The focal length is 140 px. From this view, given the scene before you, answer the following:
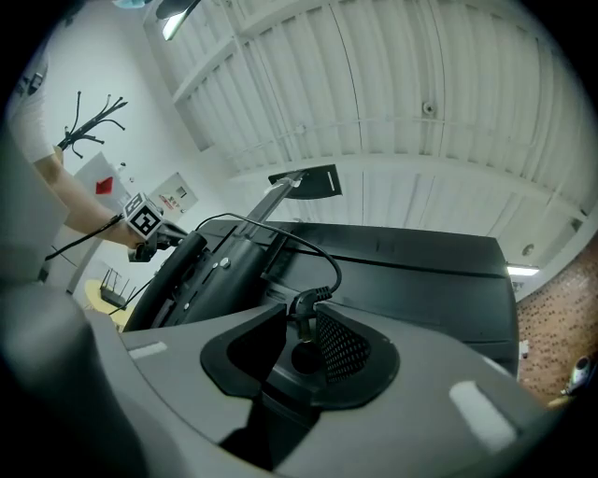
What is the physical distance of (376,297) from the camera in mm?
188

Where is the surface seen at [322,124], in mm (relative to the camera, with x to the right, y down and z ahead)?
(205, -1075, 1129)

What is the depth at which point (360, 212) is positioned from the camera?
1760mm

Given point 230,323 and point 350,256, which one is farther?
point 350,256

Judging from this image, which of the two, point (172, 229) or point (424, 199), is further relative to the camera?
point (424, 199)

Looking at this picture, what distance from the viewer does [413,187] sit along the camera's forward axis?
1200 mm

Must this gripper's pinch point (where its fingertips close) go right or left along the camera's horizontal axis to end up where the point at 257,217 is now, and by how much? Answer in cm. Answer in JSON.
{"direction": "left", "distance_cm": 8.9}

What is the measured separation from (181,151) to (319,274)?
2.281m

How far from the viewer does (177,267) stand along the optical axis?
0.242 metres

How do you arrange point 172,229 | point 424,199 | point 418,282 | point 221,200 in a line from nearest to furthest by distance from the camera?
point 418,282, point 172,229, point 424,199, point 221,200

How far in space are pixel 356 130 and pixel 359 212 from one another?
0.998 meters

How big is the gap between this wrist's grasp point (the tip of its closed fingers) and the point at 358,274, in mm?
161

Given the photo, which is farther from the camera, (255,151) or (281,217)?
(281,217)

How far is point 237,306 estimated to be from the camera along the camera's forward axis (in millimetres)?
142

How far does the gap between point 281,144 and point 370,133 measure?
95.1 cm

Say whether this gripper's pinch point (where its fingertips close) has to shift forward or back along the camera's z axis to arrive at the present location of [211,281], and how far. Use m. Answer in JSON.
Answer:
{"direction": "forward", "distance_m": 0.038}

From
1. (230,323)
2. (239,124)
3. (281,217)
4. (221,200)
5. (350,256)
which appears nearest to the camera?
(230,323)

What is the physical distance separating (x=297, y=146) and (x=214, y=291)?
1657 mm

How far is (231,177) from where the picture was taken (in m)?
2.025

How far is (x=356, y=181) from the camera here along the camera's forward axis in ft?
4.794

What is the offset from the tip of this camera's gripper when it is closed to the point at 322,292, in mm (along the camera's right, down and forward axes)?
(26, -4, 12)

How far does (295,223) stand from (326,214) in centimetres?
168.1

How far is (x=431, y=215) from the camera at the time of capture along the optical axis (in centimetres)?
130.6

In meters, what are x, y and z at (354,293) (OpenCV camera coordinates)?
(0.083, 0.088, 0.203)

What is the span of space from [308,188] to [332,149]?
3.778 ft

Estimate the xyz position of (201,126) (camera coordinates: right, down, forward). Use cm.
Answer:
(-151.4, -167.9, 153.8)

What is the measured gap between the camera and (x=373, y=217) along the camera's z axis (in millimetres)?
1734
